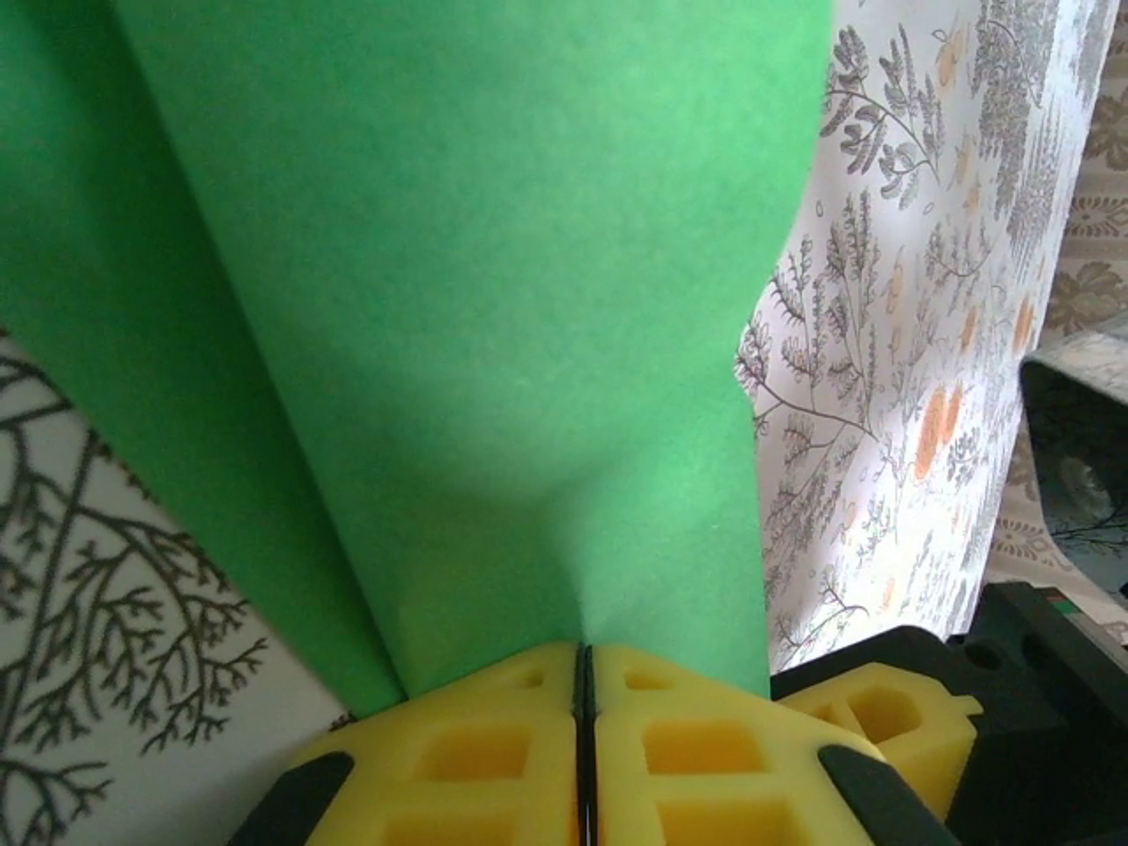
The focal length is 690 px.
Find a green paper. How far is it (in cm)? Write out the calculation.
Location: (115, 291)
Opposite edges: (78, 403), (247, 331)
Size in pixels = sqrt((247 - 78)**2 + (403 - 331)**2) = 184 px
True size ~ 1.3 cm
Depth = focal length * true size / size in pixels = 690 * 1.3 / 184 = 4.9 cm
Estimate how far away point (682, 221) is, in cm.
8.3
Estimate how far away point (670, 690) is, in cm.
7.6
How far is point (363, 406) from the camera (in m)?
0.064
